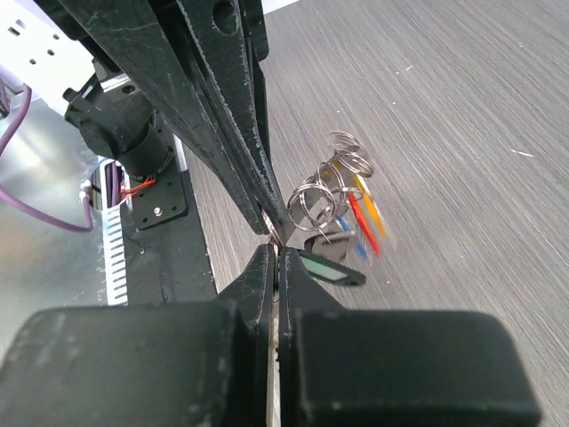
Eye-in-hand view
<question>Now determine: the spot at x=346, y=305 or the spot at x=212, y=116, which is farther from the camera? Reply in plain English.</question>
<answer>It's the spot at x=346, y=305.</answer>
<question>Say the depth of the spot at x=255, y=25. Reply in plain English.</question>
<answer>That's 14.9 centimeters.</answer>
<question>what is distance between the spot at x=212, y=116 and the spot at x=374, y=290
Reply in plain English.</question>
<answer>About 28.0 centimeters.</answer>
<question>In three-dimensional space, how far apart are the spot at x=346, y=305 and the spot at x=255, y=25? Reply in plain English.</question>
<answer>Roughly 27.5 centimeters.</answer>
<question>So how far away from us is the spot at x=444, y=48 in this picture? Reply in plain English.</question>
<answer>It's 48.1 centimeters away.</answer>
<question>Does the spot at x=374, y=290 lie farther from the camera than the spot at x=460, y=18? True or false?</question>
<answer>false</answer>
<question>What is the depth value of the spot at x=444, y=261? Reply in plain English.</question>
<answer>I'd say 34.9 centimeters.</answer>
